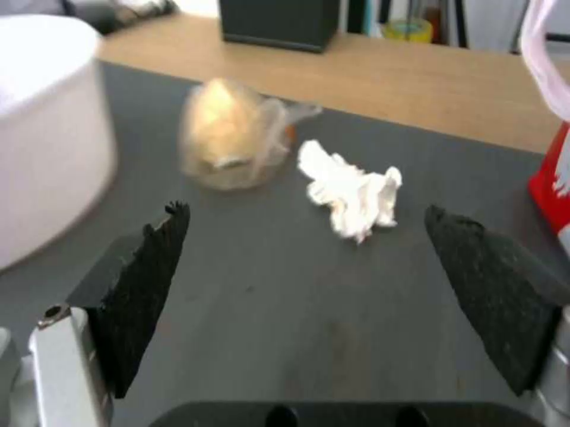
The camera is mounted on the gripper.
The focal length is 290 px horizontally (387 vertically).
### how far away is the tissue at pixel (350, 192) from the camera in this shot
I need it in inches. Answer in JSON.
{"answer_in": 9.1}

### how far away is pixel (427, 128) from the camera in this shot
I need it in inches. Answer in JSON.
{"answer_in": 13.0}

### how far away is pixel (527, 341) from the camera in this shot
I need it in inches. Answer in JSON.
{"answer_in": 3.0}

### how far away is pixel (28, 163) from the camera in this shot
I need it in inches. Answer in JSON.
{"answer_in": 7.9}

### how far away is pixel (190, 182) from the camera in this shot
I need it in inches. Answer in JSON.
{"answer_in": 10.6}

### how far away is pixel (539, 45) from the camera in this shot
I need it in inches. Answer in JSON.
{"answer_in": 4.7}

